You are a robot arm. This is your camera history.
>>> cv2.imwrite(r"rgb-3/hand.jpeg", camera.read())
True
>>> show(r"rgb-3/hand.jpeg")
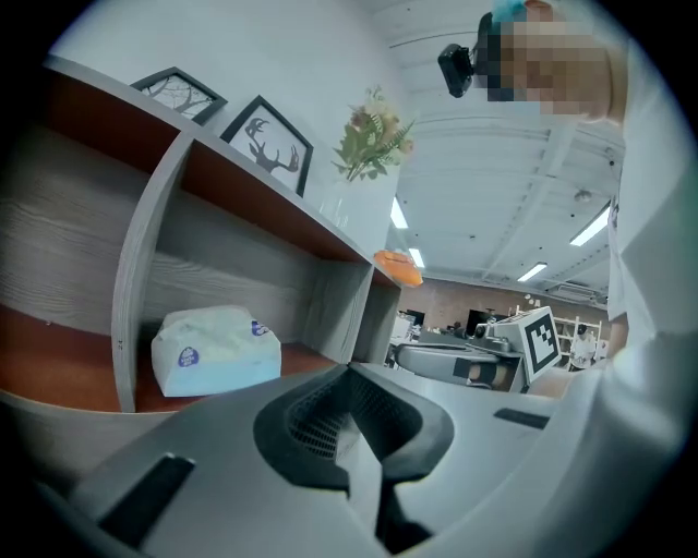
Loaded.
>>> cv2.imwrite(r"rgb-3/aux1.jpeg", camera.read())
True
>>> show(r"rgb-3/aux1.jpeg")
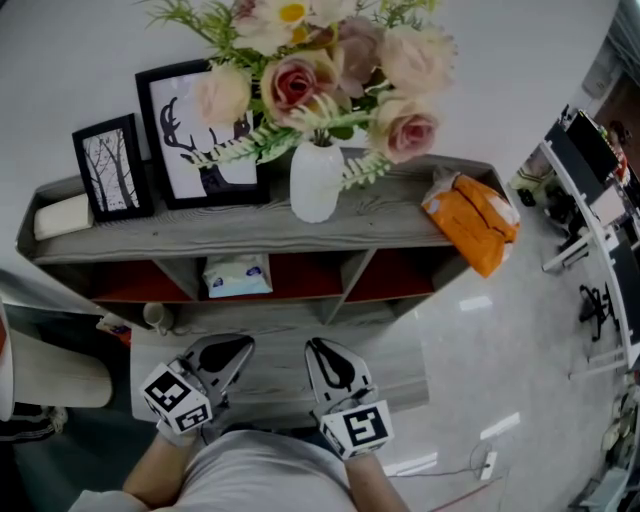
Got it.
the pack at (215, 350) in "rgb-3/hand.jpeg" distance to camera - 125 millimetres
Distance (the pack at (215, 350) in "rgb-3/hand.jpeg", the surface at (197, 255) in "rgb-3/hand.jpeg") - 136 millimetres
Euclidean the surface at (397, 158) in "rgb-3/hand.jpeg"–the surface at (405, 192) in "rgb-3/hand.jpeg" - 2316 millimetres
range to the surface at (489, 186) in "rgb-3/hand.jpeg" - 1535 millimetres
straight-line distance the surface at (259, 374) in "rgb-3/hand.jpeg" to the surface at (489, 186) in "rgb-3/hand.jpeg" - 2637 millimetres
